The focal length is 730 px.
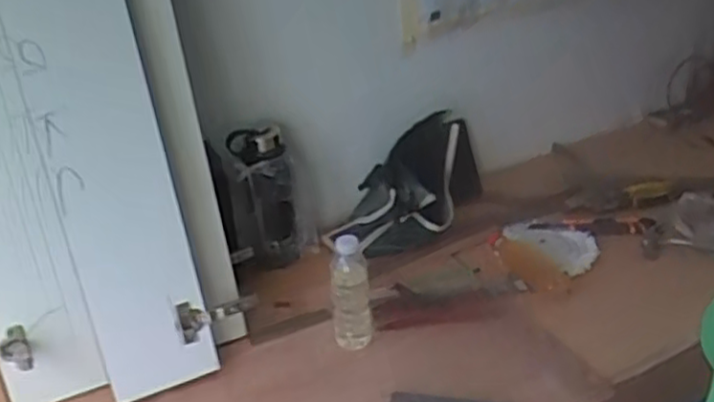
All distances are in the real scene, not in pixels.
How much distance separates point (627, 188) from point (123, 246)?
968 millimetres

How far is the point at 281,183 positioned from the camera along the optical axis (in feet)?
3.911

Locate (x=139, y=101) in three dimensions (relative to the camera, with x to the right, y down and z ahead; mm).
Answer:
(-198, -90, 661)

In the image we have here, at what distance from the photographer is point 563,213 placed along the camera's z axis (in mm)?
1394

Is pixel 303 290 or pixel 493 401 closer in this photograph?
pixel 493 401

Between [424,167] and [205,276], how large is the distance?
1.363ft

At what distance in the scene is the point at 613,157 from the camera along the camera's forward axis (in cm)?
151.4

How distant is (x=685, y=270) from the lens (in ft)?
3.974

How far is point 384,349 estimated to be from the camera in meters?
1.076

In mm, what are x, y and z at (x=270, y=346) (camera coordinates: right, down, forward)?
(-134, 224, 1120)

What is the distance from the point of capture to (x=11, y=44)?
33.80 inches

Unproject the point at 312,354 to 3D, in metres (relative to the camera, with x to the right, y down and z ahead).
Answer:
(-0.067, 0.230, 1.087)

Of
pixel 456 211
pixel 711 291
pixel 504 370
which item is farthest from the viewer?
pixel 456 211

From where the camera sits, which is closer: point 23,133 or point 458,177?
point 23,133

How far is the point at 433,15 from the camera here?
4.281 feet

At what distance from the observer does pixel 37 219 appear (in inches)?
37.14

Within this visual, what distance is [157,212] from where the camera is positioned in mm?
951

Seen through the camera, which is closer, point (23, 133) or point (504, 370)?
point (23, 133)

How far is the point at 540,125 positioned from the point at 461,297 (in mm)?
498

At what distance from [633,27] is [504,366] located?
0.913 m

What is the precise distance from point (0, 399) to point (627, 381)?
2.907ft

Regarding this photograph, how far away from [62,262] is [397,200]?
20.24 inches

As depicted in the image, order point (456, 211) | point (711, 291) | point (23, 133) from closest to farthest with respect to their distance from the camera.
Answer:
point (23, 133) < point (711, 291) < point (456, 211)
